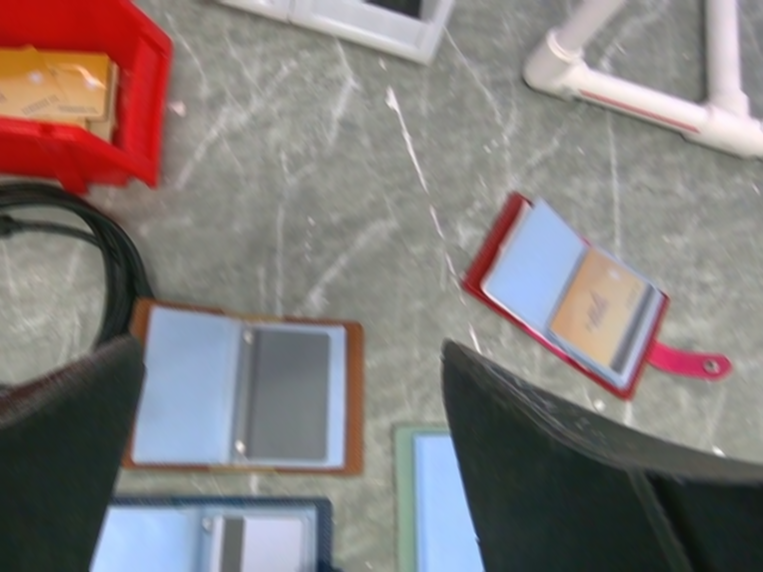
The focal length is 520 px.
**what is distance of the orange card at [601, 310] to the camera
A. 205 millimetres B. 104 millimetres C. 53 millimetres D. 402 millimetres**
D

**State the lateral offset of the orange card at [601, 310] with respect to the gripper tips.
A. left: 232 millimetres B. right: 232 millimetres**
B

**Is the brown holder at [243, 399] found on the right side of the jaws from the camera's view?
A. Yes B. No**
B

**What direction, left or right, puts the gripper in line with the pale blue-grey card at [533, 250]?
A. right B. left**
A

